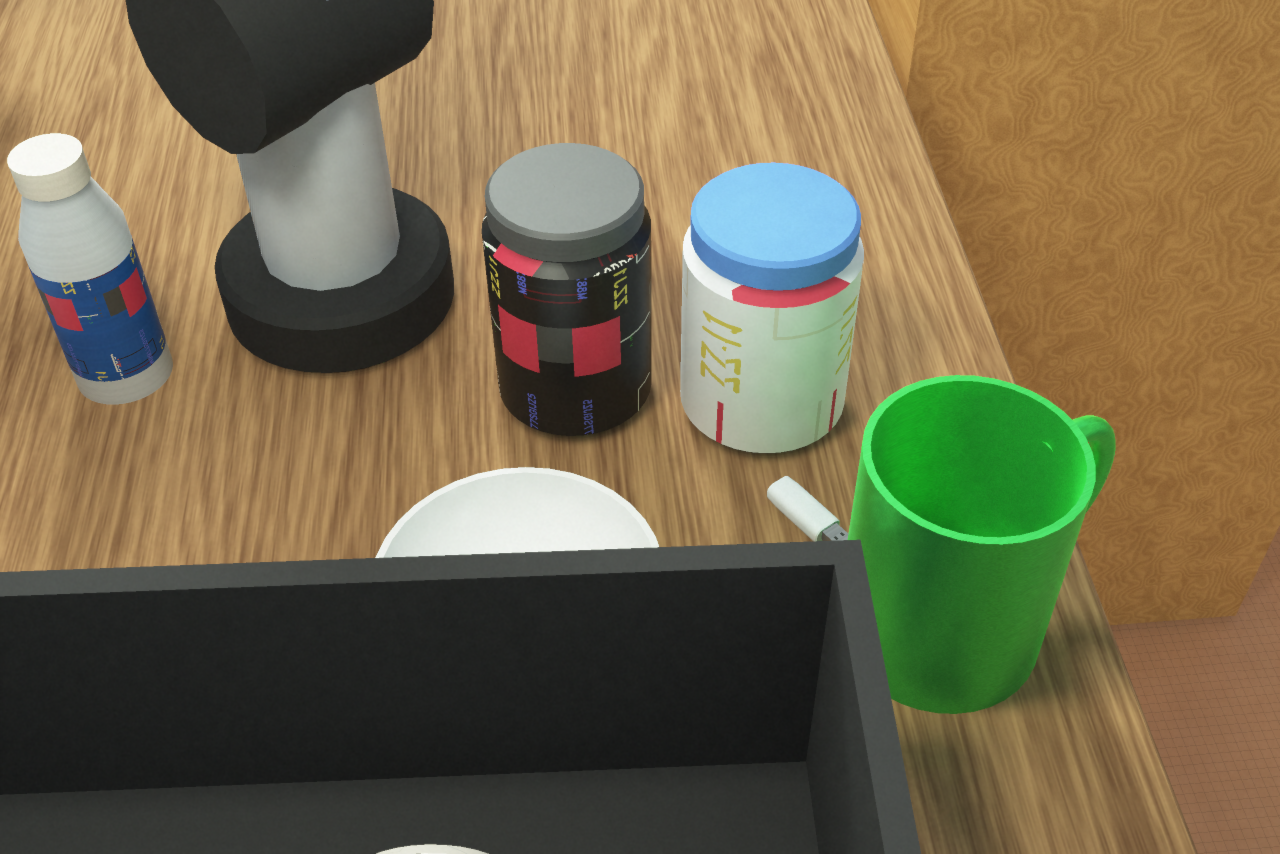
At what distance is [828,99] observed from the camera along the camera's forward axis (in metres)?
0.840

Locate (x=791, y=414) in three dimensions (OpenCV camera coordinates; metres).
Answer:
(0.066, -0.005, 0.620)

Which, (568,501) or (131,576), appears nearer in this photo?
(131,576)

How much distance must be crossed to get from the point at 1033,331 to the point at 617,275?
788mm

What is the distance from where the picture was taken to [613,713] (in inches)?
19.78

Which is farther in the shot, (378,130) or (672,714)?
(378,130)

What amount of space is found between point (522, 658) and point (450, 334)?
0.857 feet

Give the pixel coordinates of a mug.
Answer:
(981,484)

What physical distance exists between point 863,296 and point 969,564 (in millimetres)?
260

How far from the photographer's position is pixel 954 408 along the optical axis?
0.539m

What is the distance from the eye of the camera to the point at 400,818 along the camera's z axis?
51.6 cm

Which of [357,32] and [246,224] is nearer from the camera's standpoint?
[357,32]

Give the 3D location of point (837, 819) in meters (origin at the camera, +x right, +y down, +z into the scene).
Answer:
(0.063, 0.126, 0.459)

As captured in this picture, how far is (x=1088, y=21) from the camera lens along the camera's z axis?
1.060 metres

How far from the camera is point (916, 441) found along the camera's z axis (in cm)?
54.9

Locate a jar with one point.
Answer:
(769, 306)

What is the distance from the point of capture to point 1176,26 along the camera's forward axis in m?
1.070

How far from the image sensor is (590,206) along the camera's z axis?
1.900 ft

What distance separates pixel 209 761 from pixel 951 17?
78.0 cm
